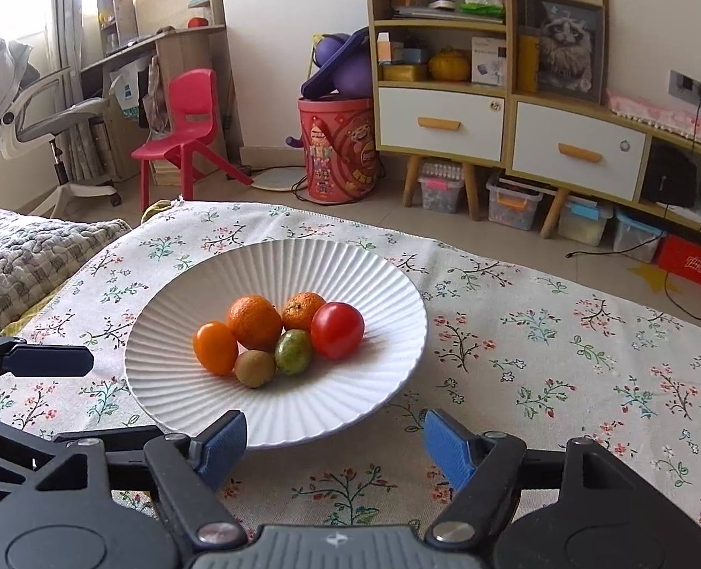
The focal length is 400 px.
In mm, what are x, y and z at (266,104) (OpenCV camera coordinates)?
(-351, -778, 1555)

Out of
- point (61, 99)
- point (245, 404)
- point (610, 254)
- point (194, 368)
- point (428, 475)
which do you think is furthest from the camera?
point (61, 99)

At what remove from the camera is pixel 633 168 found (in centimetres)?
82.2

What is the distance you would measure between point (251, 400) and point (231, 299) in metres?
0.108

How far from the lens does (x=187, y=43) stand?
4.455 ft

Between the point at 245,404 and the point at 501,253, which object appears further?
the point at 501,253

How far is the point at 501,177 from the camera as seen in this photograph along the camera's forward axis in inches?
42.89

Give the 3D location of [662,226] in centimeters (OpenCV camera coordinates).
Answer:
(90.9, -19.5, 89.1)

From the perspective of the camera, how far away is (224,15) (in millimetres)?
1389

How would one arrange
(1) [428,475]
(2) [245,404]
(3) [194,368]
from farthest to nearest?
(3) [194,368] → (2) [245,404] → (1) [428,475]

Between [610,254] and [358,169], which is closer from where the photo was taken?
[610,254]

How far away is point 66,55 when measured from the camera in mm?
1385

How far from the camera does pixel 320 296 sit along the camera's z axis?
0.295 meters

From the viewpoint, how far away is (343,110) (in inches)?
45.40

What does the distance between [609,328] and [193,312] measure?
1.193 feet

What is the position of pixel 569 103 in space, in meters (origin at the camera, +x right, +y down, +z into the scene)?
(0.575, -0.491, 0.860)

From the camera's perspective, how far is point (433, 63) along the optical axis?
106.0cm

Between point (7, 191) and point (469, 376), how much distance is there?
223.3 cm

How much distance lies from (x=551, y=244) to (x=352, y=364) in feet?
3.360

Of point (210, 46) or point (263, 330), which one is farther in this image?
point (210, 46)

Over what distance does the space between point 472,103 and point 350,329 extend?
0.931m

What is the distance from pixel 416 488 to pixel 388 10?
122.2 centimetres

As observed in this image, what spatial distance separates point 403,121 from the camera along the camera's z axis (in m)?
1.074
